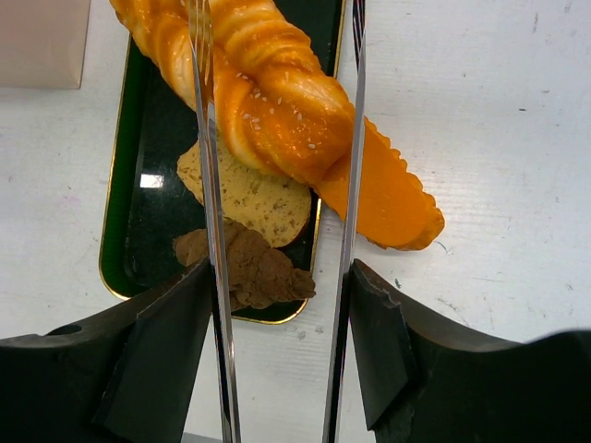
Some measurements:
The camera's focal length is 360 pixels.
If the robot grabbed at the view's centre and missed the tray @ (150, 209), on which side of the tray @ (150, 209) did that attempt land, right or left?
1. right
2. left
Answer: 1
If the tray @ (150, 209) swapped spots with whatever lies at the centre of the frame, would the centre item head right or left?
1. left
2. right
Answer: 1
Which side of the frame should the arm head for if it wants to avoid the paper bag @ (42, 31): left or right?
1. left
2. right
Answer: 2
